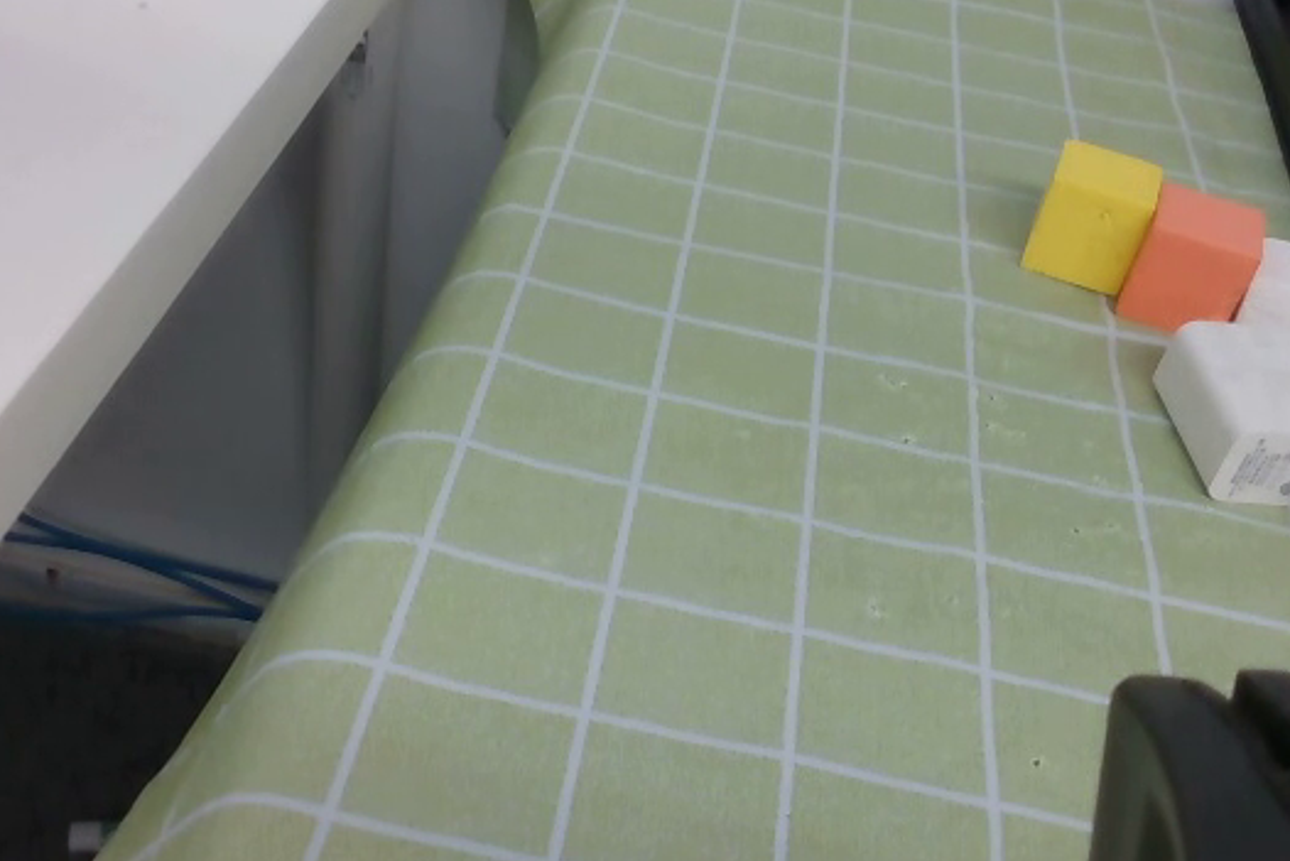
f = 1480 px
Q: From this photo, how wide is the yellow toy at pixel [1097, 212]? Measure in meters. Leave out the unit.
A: 0.034
